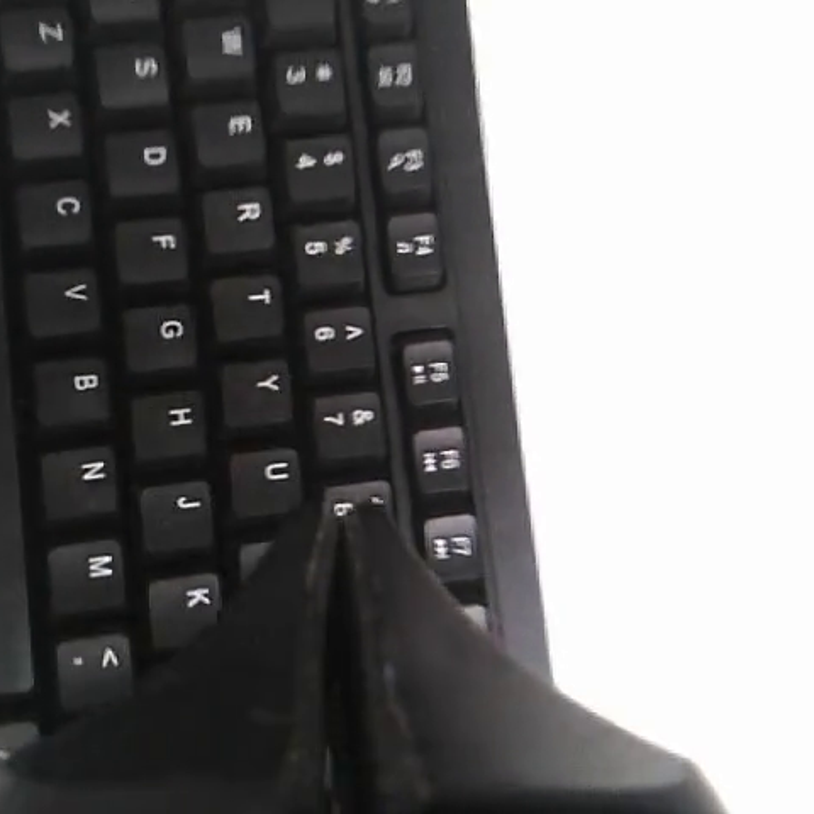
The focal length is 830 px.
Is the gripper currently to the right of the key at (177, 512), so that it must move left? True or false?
True
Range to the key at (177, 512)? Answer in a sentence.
Judging by eye, the key at (177, 512) is 17.0 cm from the camera.
